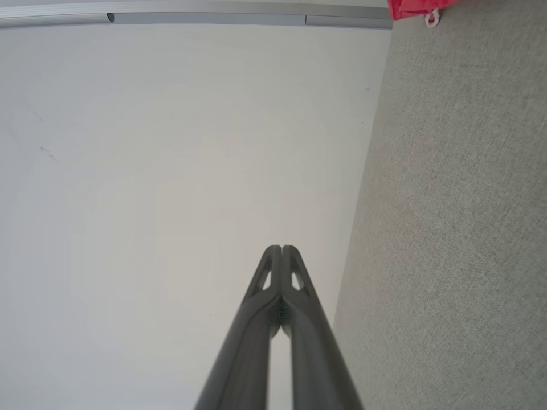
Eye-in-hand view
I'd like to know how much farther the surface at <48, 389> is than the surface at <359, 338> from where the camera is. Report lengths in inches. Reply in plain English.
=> With the surface at <359, 338> set to zero depth, the surface at <48, 389> sits at 19.3 inches.
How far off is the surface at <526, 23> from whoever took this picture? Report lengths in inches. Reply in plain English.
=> The image puts the surface at <526, 23> at a depth of 5.3 inches.
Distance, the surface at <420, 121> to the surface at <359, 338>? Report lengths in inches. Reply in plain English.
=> The distance separating the surface at <420, 121> and the surface at <359, 338> is roughly 11.5 inches.
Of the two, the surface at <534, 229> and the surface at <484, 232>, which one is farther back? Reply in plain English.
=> Comparing the surface at <484, 232> and the surface at <534, 229>, the more distant object is the surface at <484, 232>.
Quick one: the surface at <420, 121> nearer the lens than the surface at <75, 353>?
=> yes
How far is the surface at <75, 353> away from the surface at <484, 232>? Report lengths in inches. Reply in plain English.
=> The vector from the surface at <75, 353> to the surface at <484, 232> has a length of 40.7 inches.
